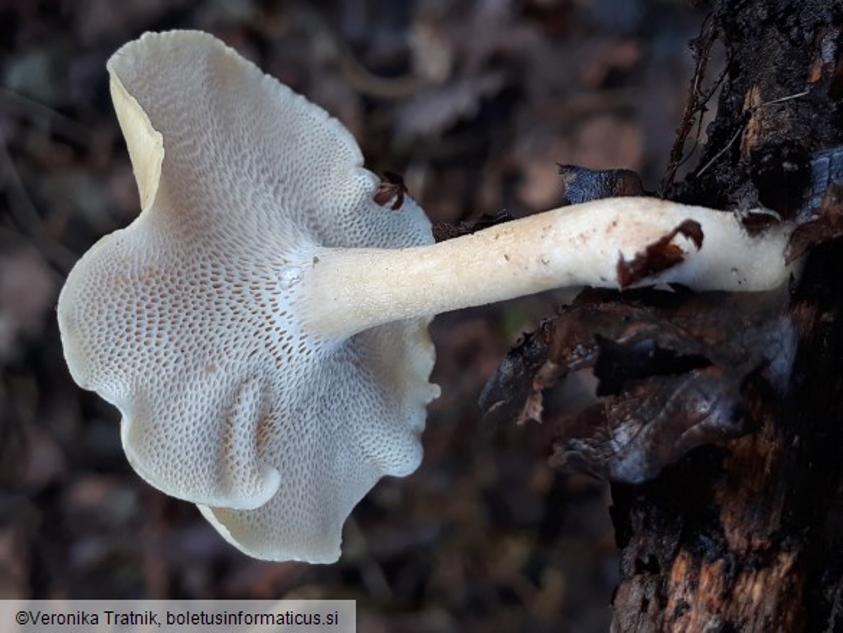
[INFO] Euclidean distance the mushroom stem at (535, 263) to the mushroom at (306, 297): 3 cm.
[INFO] object length the mushroom stem at (535, 263): 6 cm.
[INFO] longest side of the mushroom at (306, 297): 9 cm.
[INFO] measured depth of the mushroom at (306, 297): 17 cm.
[INFO] the mushroom at (306, 297) span across: 6 cm.
